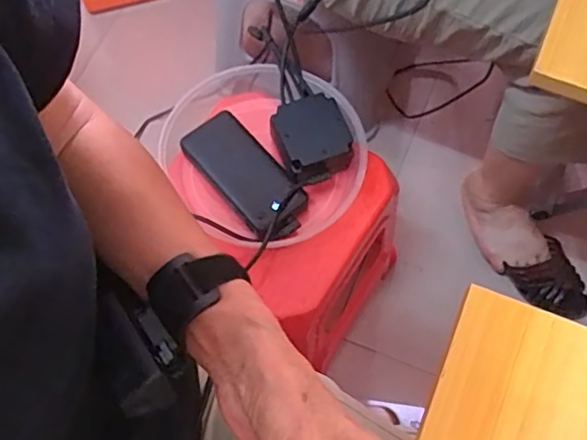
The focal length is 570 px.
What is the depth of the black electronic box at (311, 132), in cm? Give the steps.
Endpoints: (297, 99), (329, 176)
Actual span ≈ 9.6 cm
Span in pixels = sqrt((329 - 297)^2 + (176 - 99)^2) = 83 px
Distance = focal length * actual span / span in pixels = 570 * 9.6 / 83 = 65.9 cm
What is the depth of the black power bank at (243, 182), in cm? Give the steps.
Endpoints: (201, 125), (294, 229)
Actual span ≈ 16.0 cm
Span in pixels = sqrt((294 - 201)^2 + (229 - 125)^2) = 140 px
Distance = focal length * actual span / span in pixels = 570 * 16.0 / 140 = 65.1 cm
